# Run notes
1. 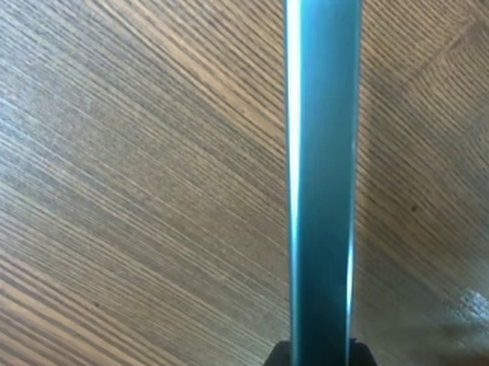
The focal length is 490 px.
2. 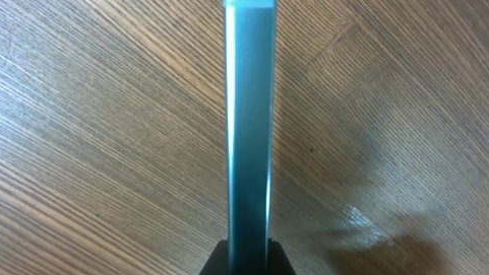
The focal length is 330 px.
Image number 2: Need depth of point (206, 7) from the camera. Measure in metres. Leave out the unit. 0.194
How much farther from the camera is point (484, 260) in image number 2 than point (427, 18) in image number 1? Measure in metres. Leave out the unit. 0.097
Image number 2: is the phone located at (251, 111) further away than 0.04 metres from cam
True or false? True.
